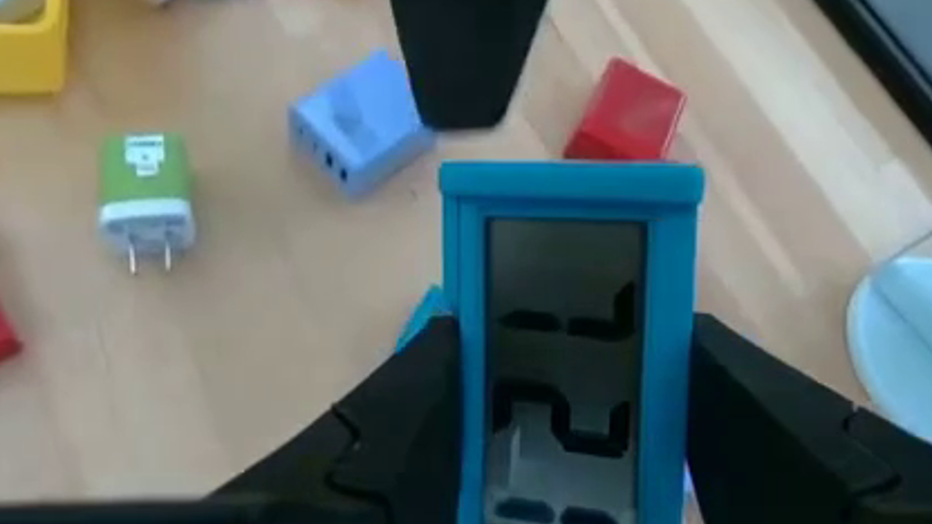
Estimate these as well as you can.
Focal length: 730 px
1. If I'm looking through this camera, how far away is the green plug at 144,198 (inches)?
11 inches.
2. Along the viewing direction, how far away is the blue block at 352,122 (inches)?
13 inches.
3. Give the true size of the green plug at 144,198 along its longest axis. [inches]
2 inches.
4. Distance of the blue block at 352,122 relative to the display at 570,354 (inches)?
9 inches.
